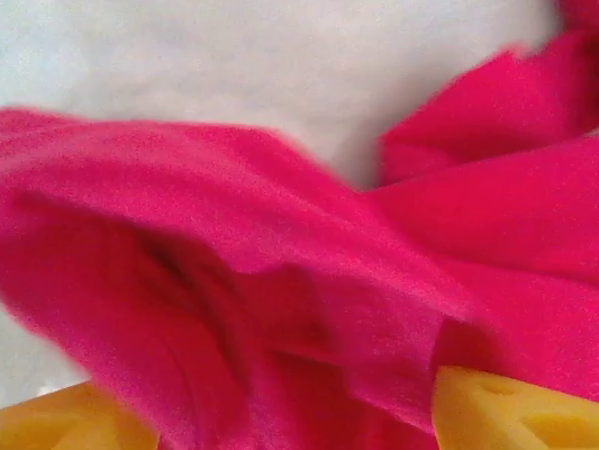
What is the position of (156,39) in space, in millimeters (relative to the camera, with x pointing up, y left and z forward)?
(57, 44, 133)

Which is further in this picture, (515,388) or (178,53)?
(178,53)

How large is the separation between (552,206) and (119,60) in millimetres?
132

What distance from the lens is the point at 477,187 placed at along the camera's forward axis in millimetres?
127

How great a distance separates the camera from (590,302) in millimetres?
117

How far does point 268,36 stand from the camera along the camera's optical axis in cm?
14.5

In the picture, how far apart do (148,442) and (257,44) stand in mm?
119

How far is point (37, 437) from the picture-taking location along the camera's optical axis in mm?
71

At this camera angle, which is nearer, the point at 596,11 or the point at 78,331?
the point at 78,331

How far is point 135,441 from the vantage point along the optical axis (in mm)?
77

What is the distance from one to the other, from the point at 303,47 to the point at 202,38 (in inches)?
1.34

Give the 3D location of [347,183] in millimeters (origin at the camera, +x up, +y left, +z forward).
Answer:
(15, -18, 163)

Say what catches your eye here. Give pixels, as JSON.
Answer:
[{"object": "t-shirt", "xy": [277, 266]}]

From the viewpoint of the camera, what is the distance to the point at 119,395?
0.245 feet

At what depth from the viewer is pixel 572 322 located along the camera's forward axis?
0.377ft

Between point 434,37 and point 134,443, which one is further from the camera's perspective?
point 434,37

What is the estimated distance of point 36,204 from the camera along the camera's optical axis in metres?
0.084

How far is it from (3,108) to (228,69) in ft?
0.216
